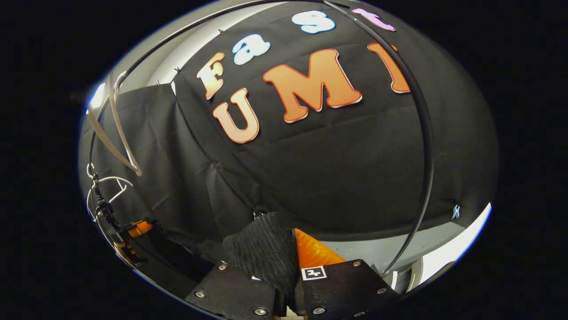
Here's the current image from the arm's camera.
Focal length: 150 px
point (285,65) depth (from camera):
47.8 cm
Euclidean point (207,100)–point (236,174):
62.7 cm
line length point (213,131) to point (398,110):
106.5 cm
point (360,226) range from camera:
81.1 cm
